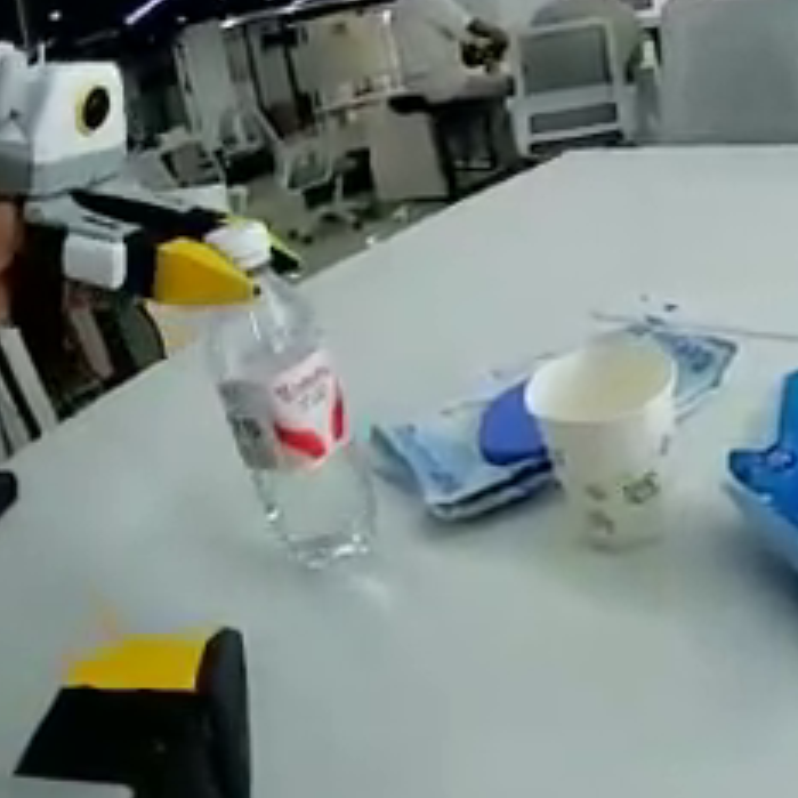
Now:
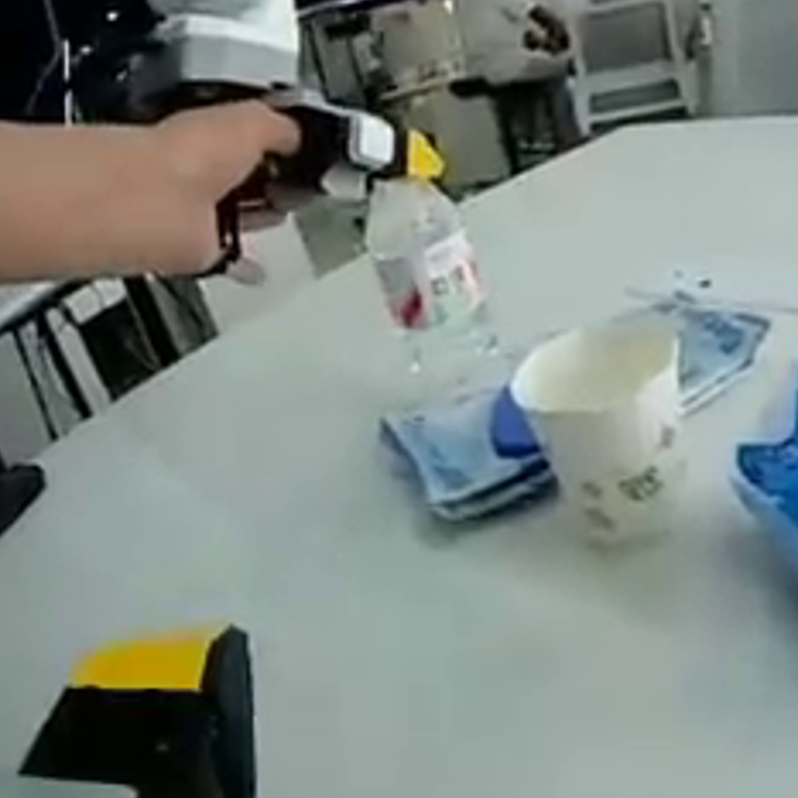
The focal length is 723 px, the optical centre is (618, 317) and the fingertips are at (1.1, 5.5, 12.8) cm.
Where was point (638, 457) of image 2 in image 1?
[641, 463]
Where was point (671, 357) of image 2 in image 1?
[669, 374]
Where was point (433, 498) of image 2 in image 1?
[430, 500]
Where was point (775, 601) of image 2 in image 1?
[766, 587]
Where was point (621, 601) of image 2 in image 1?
[616, 592]
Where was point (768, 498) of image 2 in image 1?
[758, 496]
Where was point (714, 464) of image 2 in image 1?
[703, 467]
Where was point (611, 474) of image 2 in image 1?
[616, 478]
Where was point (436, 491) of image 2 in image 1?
[433, 494]
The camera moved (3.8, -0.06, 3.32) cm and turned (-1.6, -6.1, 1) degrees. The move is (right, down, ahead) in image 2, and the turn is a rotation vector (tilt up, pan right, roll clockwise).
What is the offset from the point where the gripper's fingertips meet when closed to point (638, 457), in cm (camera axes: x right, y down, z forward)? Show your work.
Same point in image 1: (641, 463)
Lens distortion: small
Without the rotation = (641, 463) rotated by (1.6, 6.1, -1) degrees = (721, 442)
Shift in x = 721 - 638 = 83 px
Pixels from centre = 721 - 618 = 103 px
Depth = (focal length * move right - pixels from centre * move ahead) / shift = (723 * 3.8 - 103 * 3.32) / 83 = (2747.4 - 341.96) / 83 = 2405.44 / 83 = 29.0 cm
Right of the camera = (x - centre x) * depth / focal length = (638 - 618) * 29.0 / 723 = 0.8 cm
Down from the camera = (y - centre y) * depth / focal length = (457 - 317) * 29.0 / 723 = 5.6 cm
From the fingertips = (right, down, depth) - fingertips = (0.8, 5.6, 29.0) - (1.1, 5.5, 12.8) = (-0.3, 0.1, 16.2) cm
Would the fingertips close on that exact spot? no
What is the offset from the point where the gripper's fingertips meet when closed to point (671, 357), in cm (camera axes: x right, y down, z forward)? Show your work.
Same point in image 1: (669, 374)
Lens distortion: small
Without the rotation = (669, 374) rotated by (1.6, 6.1, -1) degrees = (748, 353)
Shift in x = 748 - 671 = 77 px
Pixels from centre = 748 - 618 = 130 px
Depth = (focal length * move right - pixels from centre * move ahead) / shift = (723 * 3.8 - 130 * 3.32) / 77 = (2747.4 - 431.6) / 77 = 2315.8 / 77 = 30.1 cm
Right of the camera = (x - centre x) * depth / focal length = (671 - 618) * 30.1 / 723 = 2.2 cm
Down from the camera = (y - centre y) * depth / focal length = (357 - 317) * 30.1 / 723 = 1.7 cm
From the fingertips = (right, down, depth) - fingertips = (2.2, 1.7, 30.1) - (1.1, 5.5, 12.8) = (1.1, -3.8, 17.3) cm
Would the fingertips close on that exact spot? no
